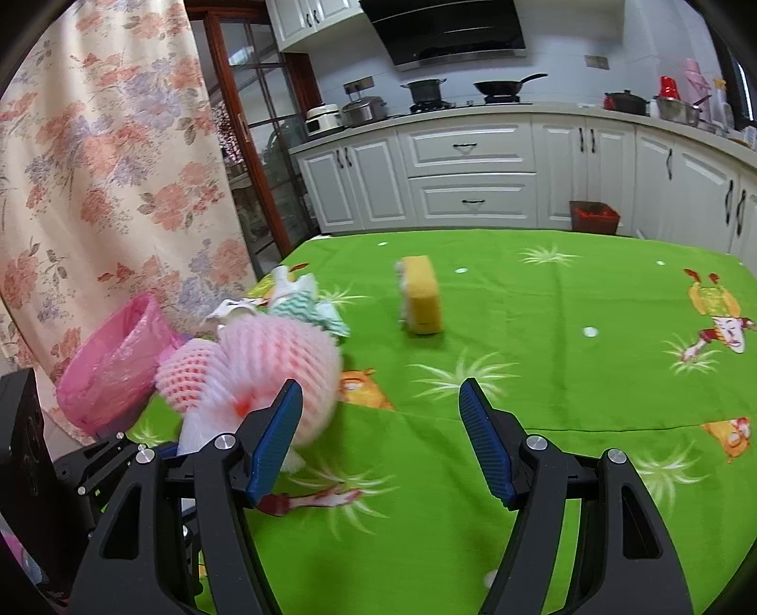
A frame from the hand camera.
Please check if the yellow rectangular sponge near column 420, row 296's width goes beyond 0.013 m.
yes
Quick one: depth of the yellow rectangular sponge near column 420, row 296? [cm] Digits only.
22.4
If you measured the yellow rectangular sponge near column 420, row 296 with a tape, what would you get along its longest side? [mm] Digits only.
71
